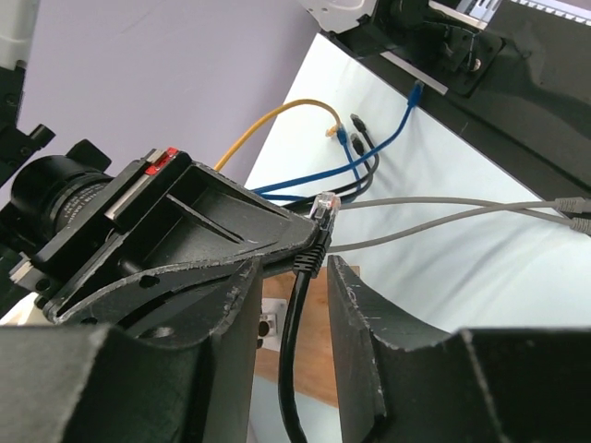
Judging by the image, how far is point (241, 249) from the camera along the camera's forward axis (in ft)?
0.584

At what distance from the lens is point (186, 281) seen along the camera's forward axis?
0.177m

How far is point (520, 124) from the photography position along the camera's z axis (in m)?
0.380

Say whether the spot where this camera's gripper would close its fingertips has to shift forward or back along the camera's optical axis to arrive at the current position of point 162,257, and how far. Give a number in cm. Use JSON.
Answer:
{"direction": "forward", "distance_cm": 4.2}

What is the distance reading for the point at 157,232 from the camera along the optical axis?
0.638 ft

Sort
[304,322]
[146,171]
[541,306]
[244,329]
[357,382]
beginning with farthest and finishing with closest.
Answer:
[304,322]
[541,306]
[146,171]
[244,329]
[357,382]

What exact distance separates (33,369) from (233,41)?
2.429 ft

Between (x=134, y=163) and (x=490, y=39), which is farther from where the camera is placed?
(x=490, y=39)

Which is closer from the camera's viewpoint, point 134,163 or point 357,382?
point 357,382

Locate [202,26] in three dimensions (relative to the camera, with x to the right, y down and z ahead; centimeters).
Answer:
(-17.0, -35.2, 63.5)

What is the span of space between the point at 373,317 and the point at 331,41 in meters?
0.647

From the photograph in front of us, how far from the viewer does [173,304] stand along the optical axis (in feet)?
0.622

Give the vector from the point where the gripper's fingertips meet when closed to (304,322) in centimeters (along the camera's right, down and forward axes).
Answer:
(1.2, 15.5, 48.6)

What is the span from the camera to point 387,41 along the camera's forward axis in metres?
0.388

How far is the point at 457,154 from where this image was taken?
439 mm

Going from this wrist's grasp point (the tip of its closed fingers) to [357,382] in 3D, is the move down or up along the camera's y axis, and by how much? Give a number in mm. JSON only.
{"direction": "down", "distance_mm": 17}

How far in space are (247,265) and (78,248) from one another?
0.105 meters

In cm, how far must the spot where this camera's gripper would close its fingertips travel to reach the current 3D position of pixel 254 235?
3.9

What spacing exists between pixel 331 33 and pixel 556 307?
1.228ft

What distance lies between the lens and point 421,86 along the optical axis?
48.2 centimetres

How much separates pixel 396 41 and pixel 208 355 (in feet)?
1.365

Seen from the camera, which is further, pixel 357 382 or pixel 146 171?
pixel 146 171

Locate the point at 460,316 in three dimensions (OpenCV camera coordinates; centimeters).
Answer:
(19.2, 10.9, 42.6)

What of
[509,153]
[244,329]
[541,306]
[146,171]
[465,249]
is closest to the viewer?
[244,329]

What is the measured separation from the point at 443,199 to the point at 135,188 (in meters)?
0.367

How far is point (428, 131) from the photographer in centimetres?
47.3

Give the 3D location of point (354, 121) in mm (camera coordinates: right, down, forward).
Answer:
(85, -158, 552)
